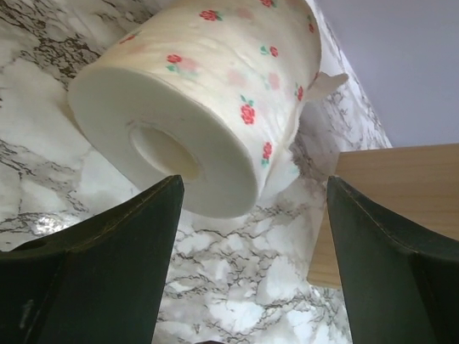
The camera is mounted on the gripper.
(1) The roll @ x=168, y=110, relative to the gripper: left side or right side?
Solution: left
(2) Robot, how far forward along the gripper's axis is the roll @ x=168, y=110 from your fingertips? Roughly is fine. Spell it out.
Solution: two centimetres
